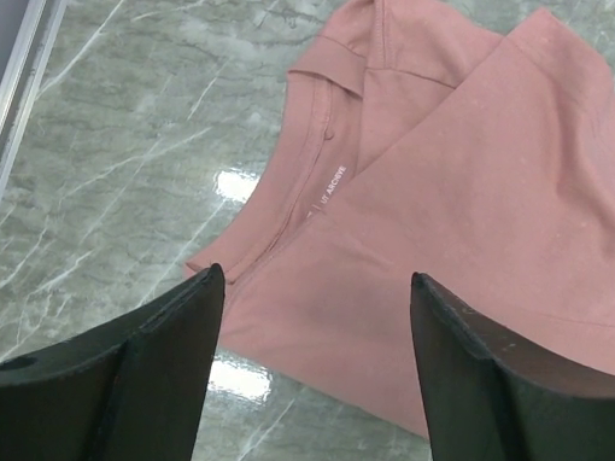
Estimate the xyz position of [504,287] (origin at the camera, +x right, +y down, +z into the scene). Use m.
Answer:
(0.118, 0.034, 0.275)

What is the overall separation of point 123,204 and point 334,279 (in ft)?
0.44

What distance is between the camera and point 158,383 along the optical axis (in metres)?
0.10

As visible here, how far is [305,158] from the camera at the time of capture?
0.943 feet

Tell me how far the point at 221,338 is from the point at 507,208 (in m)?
0.19

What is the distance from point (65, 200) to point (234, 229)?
10.2 centimetres

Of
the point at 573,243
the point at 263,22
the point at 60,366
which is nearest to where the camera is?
the point at 60,366

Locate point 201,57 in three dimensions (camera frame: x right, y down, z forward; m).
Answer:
(-0.065, -0.106, 0.292)

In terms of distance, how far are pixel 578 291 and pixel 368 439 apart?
15.4cm

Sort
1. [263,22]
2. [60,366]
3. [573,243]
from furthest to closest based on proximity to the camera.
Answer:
1. [263,22]
2. [573,243]
3. [60,366]

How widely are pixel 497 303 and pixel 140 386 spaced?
0.24m

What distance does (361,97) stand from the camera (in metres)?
0.29

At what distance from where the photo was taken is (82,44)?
29.3 cm

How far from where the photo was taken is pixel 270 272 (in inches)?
11.15

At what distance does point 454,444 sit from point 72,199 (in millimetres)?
267

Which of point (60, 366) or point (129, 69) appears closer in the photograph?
point (60, 366)

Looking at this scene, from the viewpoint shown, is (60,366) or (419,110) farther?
(419,110)

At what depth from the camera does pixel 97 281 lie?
0.937 feet

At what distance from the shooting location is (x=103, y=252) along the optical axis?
0.29m

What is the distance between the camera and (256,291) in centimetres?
28.3

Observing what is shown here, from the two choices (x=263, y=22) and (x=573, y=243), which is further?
(x=263, y=22)

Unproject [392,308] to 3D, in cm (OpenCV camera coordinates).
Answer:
(5.1, 4.7, 28.2)

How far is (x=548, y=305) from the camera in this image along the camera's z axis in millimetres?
276
